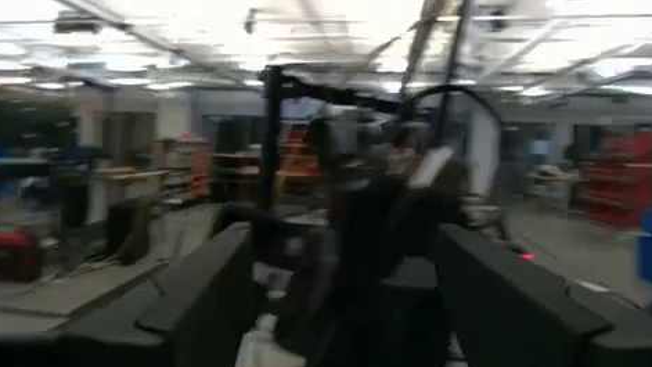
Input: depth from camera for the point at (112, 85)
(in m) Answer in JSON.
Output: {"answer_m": 4.893}
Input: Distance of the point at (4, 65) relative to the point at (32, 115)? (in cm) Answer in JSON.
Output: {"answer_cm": 76.0}
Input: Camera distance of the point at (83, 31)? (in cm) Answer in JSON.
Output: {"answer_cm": 459.6}
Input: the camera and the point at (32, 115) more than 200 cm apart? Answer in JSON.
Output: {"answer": true}
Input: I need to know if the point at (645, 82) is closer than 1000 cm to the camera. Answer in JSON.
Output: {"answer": true}
